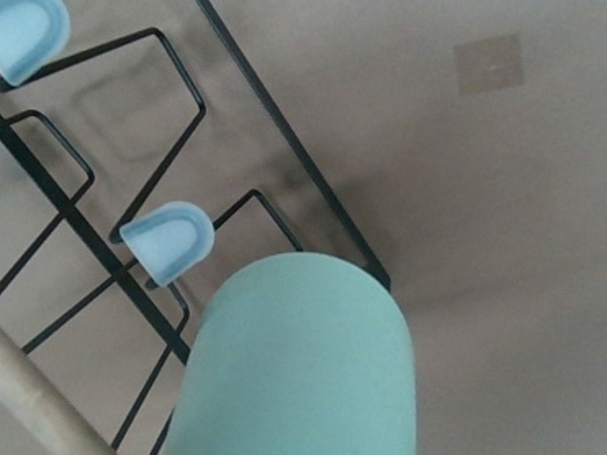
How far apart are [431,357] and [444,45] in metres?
0.17

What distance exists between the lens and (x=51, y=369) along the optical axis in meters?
0.40

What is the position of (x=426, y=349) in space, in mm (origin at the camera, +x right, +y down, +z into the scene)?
(71, 71, 360)

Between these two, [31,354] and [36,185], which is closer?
[36,185]

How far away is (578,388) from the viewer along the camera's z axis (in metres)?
0.36

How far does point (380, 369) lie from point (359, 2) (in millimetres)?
194

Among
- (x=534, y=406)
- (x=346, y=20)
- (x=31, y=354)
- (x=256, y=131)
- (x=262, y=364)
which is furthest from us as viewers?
(x=31, y=354)

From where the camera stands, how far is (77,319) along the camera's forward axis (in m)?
0.38

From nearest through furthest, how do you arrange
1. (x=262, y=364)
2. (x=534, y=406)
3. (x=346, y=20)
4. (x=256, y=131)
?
(x=262, y=364) < (x=346, y=20) < (x=256, y=131) < (x=534, y=406)

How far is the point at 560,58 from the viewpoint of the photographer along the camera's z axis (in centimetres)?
29.0

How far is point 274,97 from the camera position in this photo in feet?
1.04

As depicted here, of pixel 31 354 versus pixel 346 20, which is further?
pixel 31 354

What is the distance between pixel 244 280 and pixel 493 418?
9.59 inches

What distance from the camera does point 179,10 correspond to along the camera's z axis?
0.31 m

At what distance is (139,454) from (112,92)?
23.1 cm

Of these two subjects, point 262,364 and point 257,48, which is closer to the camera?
point 262,364

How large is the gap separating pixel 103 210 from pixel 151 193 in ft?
0.10

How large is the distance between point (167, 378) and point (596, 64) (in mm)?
291

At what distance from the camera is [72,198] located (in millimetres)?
346

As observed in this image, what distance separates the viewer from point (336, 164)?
32.5cm

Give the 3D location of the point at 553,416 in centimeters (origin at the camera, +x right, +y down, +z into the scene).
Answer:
(15.0, 11.3, 36.5)

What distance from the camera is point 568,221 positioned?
1.046 feet

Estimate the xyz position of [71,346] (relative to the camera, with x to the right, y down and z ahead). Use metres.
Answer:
(-0.142, 0.073, 0.389)
